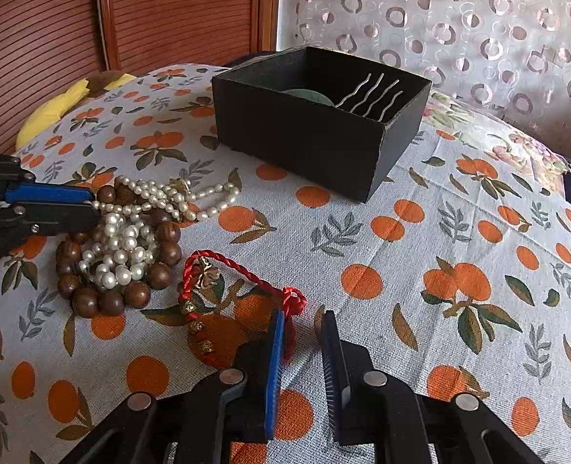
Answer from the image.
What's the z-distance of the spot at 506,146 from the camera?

82.3 centimeters, roughly.

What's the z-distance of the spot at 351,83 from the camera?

24.4 centimeters, roughly.

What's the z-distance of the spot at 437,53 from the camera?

149.5 centimeters, roughly.

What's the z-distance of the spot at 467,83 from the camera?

150.3 centimeters, roughly.

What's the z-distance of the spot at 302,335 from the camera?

12.6 centimeters, roughly.

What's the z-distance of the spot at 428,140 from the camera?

24.7 centimeters, roughly.

